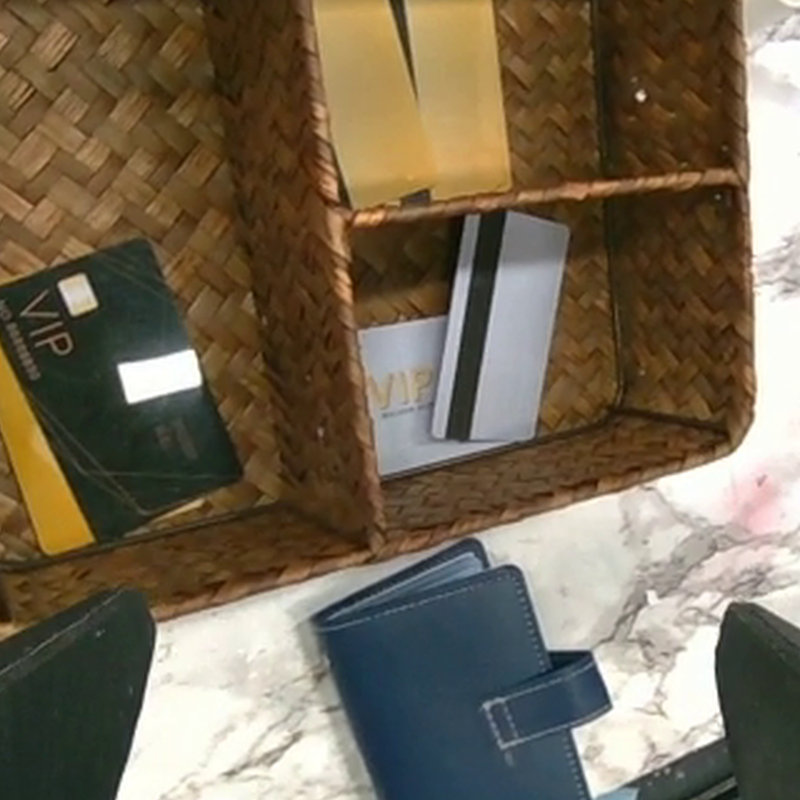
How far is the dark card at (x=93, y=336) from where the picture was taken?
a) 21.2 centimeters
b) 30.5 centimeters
b) 30.5 centimeters
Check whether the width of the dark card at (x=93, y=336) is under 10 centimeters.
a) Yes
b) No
a) Yes
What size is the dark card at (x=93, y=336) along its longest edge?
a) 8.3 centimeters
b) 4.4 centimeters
a) 8.3 centimeters
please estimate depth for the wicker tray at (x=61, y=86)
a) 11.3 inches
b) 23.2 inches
a) 11.3 inches
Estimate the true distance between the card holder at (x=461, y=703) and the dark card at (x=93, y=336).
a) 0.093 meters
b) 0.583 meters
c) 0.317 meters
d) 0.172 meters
d) 0.172 meters
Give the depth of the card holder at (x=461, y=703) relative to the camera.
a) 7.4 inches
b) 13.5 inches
b) 13.5 inches
